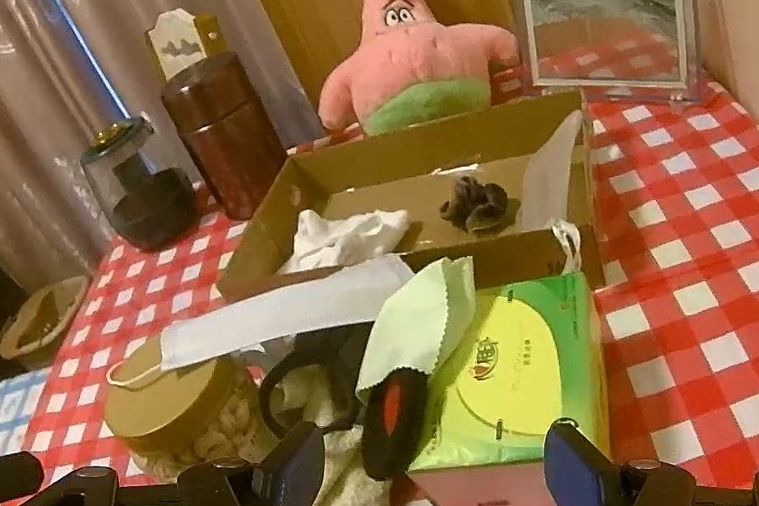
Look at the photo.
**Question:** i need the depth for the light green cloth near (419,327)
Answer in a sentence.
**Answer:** It's about 13.7 inches away.

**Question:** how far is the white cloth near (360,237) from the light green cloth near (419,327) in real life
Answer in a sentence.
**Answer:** They're about 8.7 inches apart.

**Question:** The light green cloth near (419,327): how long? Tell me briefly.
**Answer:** Somewhere around 3.9 inches.

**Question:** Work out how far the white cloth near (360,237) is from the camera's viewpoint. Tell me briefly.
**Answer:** Depth: 21.7 inches.

